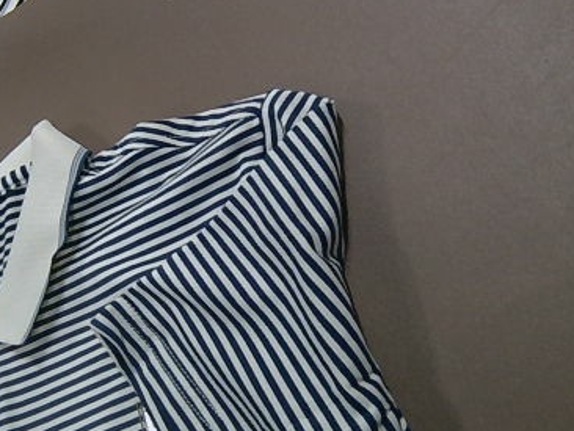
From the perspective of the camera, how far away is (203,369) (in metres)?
0.323

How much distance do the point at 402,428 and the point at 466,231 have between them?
8.3 centimetres

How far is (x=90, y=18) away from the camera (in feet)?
1.442

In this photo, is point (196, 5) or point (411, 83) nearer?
point (411, 83)

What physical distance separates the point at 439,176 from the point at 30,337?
226 millimetres

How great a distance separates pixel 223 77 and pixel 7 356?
188mm

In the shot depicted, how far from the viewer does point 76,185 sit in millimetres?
382

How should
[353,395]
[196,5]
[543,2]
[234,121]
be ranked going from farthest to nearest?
[196,5] → [234,121] → [543,2] → [353,395]

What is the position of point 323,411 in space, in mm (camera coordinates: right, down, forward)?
(14, 76, 279)

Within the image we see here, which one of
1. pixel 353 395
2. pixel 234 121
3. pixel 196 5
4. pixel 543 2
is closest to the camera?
pixel 353 395

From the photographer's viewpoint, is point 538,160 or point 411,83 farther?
point 411,83

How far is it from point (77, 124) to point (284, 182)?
15.6 cm

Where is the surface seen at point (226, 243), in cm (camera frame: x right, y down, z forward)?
(-2.8, 1.3, 33.3)

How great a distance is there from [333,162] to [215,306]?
0.082m

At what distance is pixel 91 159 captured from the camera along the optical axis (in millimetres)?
401

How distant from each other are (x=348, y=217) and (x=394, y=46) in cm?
8.3

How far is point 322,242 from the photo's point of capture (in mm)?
306

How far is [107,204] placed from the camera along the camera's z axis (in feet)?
1.267

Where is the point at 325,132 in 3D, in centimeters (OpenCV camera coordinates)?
(1.7, -3.7, 32.6)

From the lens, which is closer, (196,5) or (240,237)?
(240,237)

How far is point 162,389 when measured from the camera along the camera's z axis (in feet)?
1.074

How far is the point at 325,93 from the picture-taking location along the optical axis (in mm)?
350

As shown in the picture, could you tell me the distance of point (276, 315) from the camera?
12.13 inches
